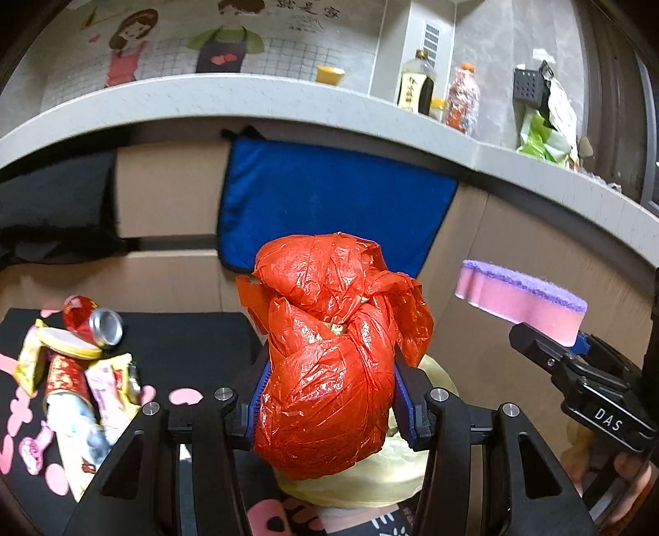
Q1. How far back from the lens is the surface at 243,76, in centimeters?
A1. approximately 20.4 centimeters

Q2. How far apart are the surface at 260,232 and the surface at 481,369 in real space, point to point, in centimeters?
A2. approximately 43.3 centimeters

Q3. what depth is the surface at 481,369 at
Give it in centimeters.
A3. approximately 37.8 centimeters

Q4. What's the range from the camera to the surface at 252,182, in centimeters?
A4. approximately 29.3 centimeters

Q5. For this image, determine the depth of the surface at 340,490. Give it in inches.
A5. approximately 7.1 inches

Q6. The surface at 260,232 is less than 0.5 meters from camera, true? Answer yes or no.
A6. yes

